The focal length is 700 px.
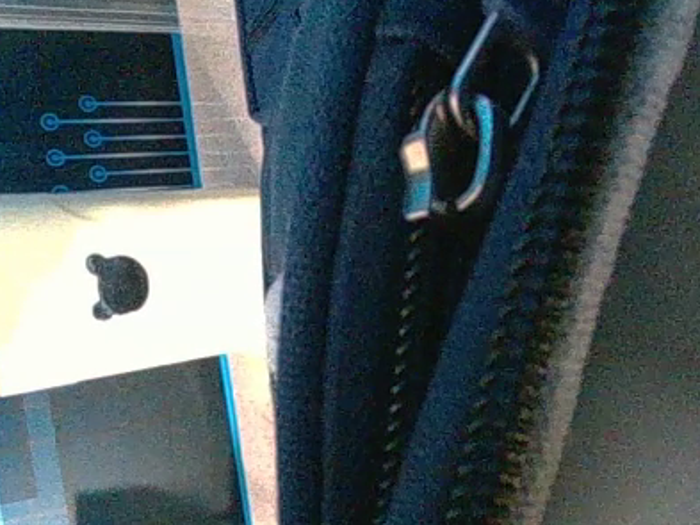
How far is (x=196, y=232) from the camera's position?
1.599 ft

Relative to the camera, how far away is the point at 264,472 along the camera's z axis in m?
0.636

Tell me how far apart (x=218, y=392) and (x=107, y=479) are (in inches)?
5.49

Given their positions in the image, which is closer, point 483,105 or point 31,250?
point 483,105

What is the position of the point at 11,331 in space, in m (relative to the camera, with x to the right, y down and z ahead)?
(-0.212, 0.044, 0.437)

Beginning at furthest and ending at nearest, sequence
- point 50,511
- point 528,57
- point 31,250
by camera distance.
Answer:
1. point 50,511
2. point 31,250
3. point 528,57

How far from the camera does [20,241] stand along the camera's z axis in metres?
0.436

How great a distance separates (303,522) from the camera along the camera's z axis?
0.220 feet

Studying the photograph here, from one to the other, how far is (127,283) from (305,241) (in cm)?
42.3

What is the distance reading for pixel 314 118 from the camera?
0.069 metres

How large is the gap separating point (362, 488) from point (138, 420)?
690 millimetres

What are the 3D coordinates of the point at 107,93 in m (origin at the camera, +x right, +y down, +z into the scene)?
(-0.250, -0.173, 0.739)

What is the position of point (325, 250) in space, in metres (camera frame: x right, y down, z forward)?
(-0.002, -0.001, 0.068)

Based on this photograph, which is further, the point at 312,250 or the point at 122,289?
the point at 122,289

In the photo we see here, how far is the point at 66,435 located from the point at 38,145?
289 millimetres

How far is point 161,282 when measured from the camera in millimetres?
477

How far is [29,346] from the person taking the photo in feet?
1.452

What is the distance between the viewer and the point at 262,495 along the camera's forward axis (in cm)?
65.2

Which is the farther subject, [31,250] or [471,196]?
[31,250]

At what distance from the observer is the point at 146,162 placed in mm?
746

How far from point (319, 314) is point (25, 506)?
0.701m

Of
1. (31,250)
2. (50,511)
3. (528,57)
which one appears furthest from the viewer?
(50,511)
